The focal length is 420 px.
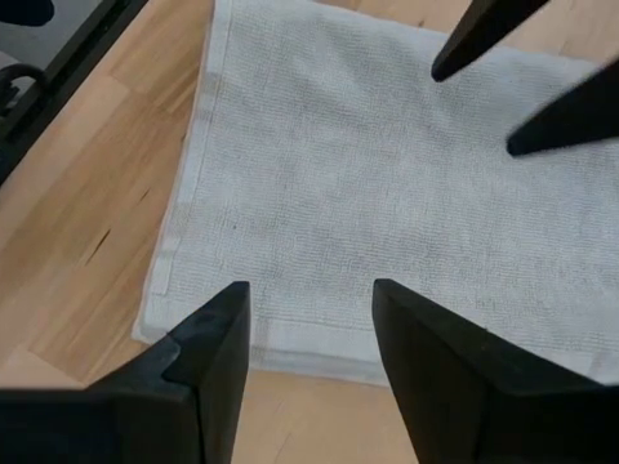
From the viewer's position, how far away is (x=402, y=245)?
0.718 feet

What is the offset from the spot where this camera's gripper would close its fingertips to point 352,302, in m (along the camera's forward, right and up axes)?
(0.096, 0.020, -0.016)

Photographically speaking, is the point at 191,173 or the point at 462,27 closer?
the point at 462,27

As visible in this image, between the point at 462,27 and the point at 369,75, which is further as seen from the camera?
the point at 369,75

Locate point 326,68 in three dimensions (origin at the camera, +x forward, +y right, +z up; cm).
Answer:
(21.6, 0.9, 8.4)

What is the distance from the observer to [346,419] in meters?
0.204

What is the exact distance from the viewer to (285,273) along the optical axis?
0.665 feet

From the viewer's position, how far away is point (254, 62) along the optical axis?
197 mm

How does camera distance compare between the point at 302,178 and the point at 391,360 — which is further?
the point at 302,178

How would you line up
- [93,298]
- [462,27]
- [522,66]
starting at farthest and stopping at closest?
[522,66]
[93,298]
[462,27]

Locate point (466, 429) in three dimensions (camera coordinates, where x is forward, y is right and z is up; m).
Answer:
(0.068, 0.025, -0.031)

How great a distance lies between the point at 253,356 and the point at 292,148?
104 mm

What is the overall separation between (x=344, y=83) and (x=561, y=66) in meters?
0.128

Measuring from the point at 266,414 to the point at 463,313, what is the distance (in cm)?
10.8

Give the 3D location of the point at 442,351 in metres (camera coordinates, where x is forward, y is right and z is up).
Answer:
(0.074, 0.023, -0.020)

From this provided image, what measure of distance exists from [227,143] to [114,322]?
0.103 m

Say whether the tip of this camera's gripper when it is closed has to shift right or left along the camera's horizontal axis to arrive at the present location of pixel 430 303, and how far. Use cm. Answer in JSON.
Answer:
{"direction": "right", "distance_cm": 2.5}

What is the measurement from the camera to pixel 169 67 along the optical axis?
0.210 metres

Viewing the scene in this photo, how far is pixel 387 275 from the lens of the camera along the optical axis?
0.210 metres

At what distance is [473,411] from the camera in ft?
0.215

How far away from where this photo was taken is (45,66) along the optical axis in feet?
0.655

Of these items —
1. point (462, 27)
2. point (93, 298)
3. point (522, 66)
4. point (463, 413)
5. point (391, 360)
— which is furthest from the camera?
point (522, 66)

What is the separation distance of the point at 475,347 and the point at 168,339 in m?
0.052

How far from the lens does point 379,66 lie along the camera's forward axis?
0.739 ft

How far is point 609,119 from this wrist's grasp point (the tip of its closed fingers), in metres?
0.107

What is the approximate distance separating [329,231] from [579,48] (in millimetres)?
186

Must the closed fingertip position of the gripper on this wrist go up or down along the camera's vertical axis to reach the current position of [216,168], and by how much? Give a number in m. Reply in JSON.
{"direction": "up", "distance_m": 0.050}
